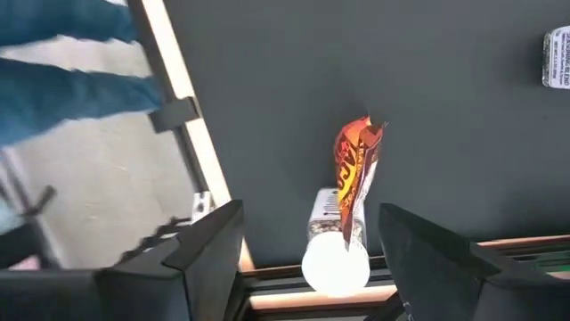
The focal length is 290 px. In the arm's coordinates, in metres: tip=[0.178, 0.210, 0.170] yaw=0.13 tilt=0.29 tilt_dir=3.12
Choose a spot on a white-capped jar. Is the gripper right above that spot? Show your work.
White-capped jar: pixel (337, 259)
Spot straight below the gripper: (344, 139)
Offset right in the image ≈ 0.005 m (as if seen from straight overhead; perspective puts the point's pixel left of the landing spot)
Offset up in the image ≈ -0.069 m
Image right, in the arm's axes = (cos(yaw), sin(yaw)) = (cos(0.13), sin(0.13)) = (0.992, 0.130)
Image up, in the arm's axes = (-sin(yaw), cos(yaw)) = (-0.130, 0.992)
Move = offset right * image right + offset up * image up = 0.005 * (0.992, 0.130) + (-0.069) * (-0.130, 0.992) = (0.014, -0.068) m
New position = tip + move = (0.178, 0.210) + (0.014, -0.068) = (0.192, 0.142) m
Length of the move = sqrt(0.014^2 + (-0.068)^2) = 0.069 m
Lined up (within 0.02 m)? 0.069 >= 0.02, so no
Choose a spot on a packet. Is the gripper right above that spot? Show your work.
Packet: pixel (356, 174)
Spot straight below the gripper: (344, 139)
Offset right in the image ≈ 0.012 m
Offset up in the image ≈ -0.014 m
Image right, in the arm's axes = (cos(yaw), sin(yaw)) = (cos(0.13), sin(0.13)) = (0.992, 0.130)
Image up, in the arm's axes = (-sin(yaw), cos(yaw)) = (-0.130, 0.992)
Move = offset right * image right + offset up * image up = 0.012 * (0.992, 0.130) + (-0.014) * (-0.130, 0.992) = (0.014, -0.012) m
New position = tip + move = (0.178, 0.210) + (0.014, -0.012) = (0.192, 0.198) m
Length of the move = sqrt(0.014^2 + (-0.012)^2) = 0.018 m
Lined up (within 0.02 m)? 0.018 < 0.02, so yes
